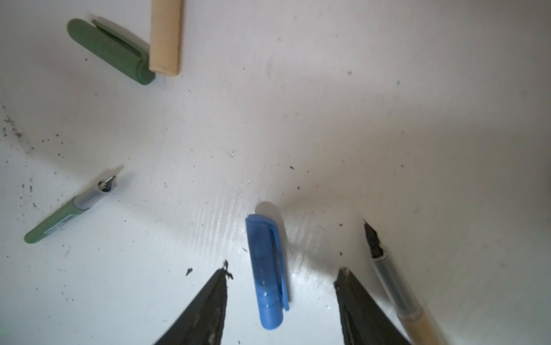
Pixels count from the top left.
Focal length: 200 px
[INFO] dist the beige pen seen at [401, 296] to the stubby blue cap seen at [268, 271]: 6.4 centimetres
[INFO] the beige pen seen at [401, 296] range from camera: 8.9 centimetres
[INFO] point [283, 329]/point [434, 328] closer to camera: point [434, 328]
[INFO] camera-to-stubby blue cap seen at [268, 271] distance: 10.8 centimetres
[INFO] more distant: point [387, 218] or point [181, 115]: point [181, 115]
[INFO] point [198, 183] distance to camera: 12.0 centimetres
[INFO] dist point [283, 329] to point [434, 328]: 7.9 centimetres
